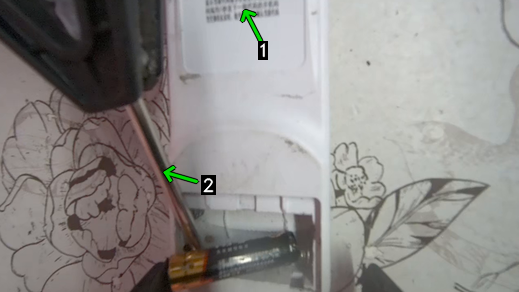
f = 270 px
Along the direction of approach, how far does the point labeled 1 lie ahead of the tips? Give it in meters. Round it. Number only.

0.03

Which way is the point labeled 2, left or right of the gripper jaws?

left

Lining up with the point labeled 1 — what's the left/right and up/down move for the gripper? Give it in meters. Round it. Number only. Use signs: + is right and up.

(-0.01, 0.08)

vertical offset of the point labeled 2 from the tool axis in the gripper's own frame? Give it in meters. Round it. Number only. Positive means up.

0.04

